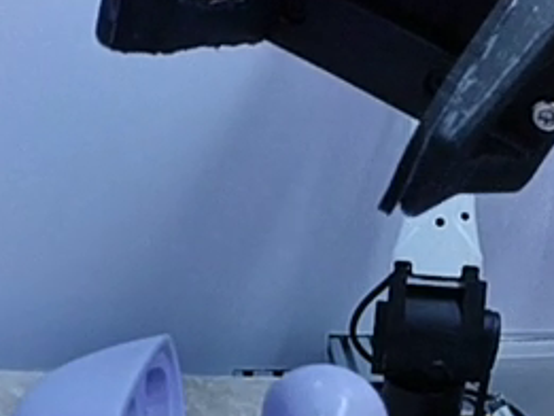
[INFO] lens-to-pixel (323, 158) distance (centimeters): 71.8
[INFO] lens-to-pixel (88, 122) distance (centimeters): 69.7
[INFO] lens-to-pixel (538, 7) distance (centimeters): 11.1
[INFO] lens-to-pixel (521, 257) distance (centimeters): 75.5
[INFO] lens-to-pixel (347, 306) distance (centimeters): 75.5
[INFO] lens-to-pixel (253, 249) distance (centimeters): 73.5
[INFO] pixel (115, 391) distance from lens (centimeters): 7.6
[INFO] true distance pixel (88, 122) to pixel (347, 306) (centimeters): 31.5
